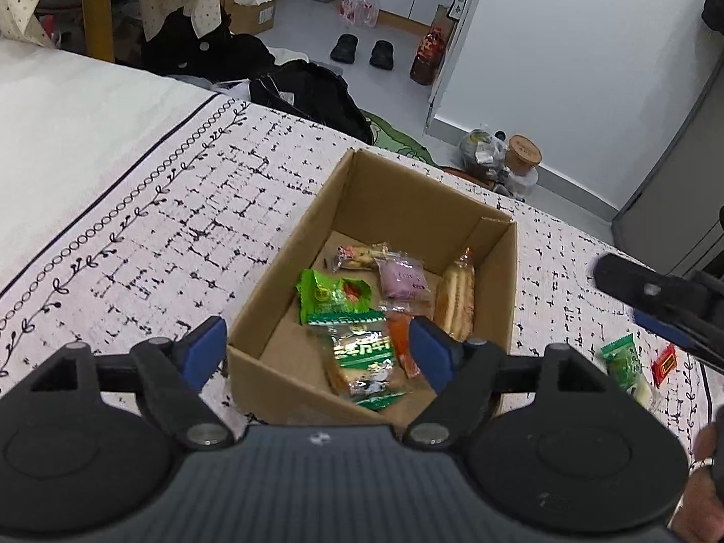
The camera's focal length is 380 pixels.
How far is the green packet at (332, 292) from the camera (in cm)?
30.1
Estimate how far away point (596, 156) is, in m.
1.151
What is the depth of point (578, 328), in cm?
33.1
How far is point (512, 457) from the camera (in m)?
0.049
